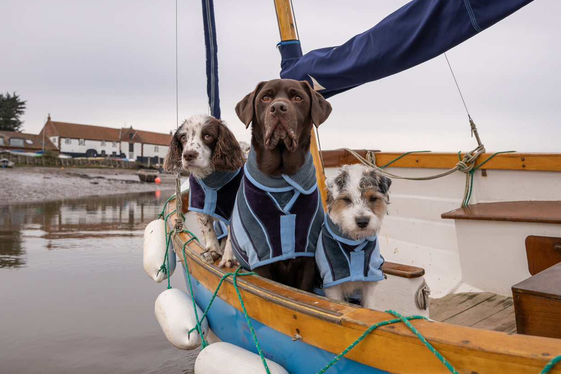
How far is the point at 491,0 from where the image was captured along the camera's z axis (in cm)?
289

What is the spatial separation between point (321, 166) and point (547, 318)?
3205 millimetres

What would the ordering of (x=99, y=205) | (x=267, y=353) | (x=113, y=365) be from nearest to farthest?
(x=267, y=353) < (x=113, y=365) < (x=99, y=205)

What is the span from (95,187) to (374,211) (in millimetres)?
27671

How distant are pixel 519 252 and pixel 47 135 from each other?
250ft

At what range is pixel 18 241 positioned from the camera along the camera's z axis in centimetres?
968

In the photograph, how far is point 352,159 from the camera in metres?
6.29

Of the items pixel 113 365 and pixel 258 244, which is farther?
pixel 113 365

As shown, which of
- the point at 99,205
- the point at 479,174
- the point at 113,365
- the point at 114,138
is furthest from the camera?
the point at 114,138

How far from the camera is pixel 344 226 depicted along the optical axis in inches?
94.7

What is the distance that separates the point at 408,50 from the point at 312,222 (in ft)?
5.76

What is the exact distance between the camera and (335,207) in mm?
2521

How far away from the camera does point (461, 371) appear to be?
4.85 ft

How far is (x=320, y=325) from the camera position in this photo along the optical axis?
6.45 ft

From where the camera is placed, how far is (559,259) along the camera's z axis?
3781 mm

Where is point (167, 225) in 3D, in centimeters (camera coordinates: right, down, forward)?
(-138, 47, 502)

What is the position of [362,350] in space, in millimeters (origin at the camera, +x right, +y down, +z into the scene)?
(357, 711, 1787)

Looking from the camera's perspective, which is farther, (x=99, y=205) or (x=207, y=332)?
(x=99, y=205)

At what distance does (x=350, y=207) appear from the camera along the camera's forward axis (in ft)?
7.94

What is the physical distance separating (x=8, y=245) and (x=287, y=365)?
9.20 m

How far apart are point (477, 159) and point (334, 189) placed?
317 cm

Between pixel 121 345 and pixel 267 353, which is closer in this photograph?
pixel 267 353

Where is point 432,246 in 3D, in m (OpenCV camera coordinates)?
(1.91, 0.75, 5.19)
